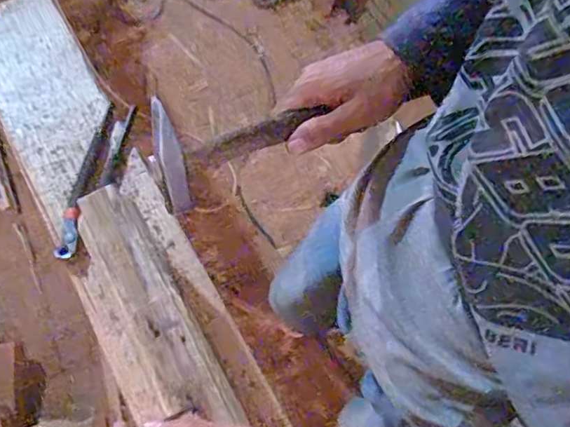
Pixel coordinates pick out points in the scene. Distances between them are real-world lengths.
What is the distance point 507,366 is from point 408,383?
118 millimetres

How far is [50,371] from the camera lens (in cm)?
113.3

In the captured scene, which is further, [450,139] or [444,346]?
[444,346]

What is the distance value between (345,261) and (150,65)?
4.741 feet

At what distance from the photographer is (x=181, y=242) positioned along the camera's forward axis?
663mm

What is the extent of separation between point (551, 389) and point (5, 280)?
1.247 meters

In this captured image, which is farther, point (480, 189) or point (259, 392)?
point (259, 392)

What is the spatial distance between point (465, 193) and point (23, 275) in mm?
1205

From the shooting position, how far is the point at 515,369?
0.356 metres

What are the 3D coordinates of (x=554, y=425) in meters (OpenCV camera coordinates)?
(0.171, 0.135, 0.357)

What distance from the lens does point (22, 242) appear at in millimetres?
1326

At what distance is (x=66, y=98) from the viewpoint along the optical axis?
74.8cm

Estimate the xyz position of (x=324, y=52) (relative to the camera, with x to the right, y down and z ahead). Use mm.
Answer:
(129, -530, 1881)

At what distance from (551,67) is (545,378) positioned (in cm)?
18.3

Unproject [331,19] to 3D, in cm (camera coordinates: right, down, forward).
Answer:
(14.9, -62.7, 184.8)

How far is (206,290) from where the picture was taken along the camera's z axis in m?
0.643

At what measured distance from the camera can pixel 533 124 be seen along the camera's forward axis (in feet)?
1.017

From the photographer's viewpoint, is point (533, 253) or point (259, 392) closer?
point (533, 253)

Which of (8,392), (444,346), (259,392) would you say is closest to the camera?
(444,346)

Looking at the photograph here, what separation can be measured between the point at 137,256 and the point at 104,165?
23.4cm

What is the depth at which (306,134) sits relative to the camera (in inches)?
18.20

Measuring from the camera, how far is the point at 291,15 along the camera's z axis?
72.74 inches

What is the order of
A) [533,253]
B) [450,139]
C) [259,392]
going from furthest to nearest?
1. [259,392]
2. [450,139]
3. [533,253]
